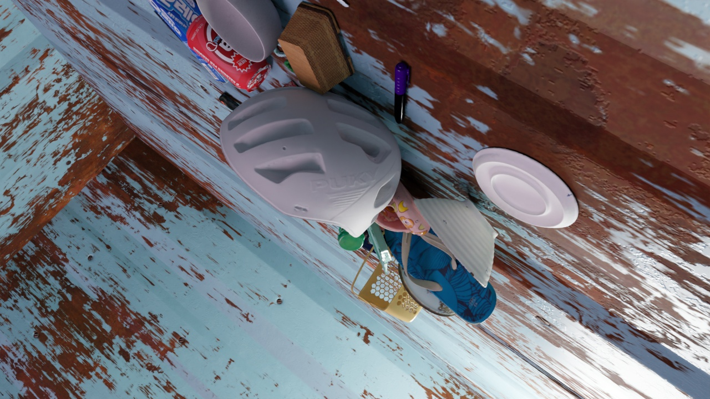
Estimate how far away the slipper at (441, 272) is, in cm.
93.4
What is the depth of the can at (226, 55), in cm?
90.1
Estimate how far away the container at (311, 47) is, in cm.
70.1
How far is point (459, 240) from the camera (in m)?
0.773
